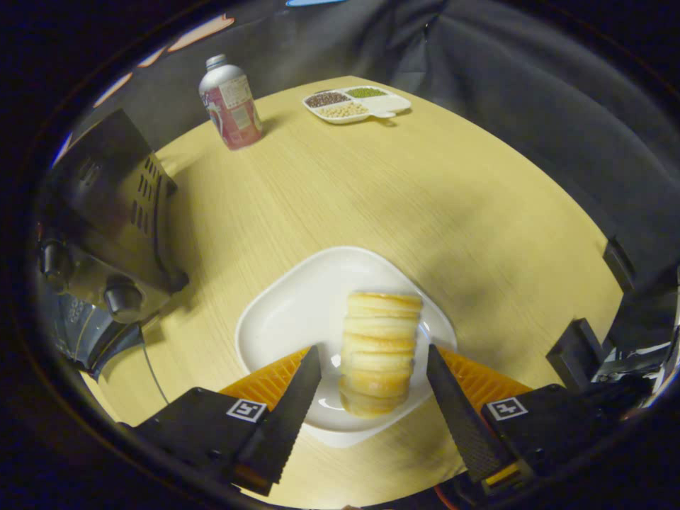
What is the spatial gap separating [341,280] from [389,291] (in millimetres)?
37

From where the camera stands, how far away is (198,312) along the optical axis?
0.18 metres

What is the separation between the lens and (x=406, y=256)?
181 mm

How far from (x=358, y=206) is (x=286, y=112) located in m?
0.29

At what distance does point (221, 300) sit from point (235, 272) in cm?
3.2

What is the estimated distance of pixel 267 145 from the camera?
282 mm

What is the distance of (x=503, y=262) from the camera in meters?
0.17

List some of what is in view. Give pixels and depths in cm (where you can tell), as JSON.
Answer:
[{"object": "ridged bread roll", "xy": [378, 351], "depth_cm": 13.0}, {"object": "bottle", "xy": [231, 103]}, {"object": "wooden table", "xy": [417, 198], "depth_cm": 20.7}, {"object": "white plate", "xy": [290, 312], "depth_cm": 16.8}]

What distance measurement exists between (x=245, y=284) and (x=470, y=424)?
0.19 m

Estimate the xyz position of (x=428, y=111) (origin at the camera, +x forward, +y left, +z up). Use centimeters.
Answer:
(29.5, -13.3, 27.8)

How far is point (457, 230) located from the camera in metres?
0.19

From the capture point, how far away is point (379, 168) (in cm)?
23.1

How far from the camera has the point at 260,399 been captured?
7.9cm

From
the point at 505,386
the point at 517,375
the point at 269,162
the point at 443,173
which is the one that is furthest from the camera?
the point at 269,162

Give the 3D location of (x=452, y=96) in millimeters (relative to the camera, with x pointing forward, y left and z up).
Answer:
(498, -316, 584)

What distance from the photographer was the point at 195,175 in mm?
284

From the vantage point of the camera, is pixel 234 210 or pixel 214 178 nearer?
pixel 234 210

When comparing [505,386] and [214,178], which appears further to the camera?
[214,178]
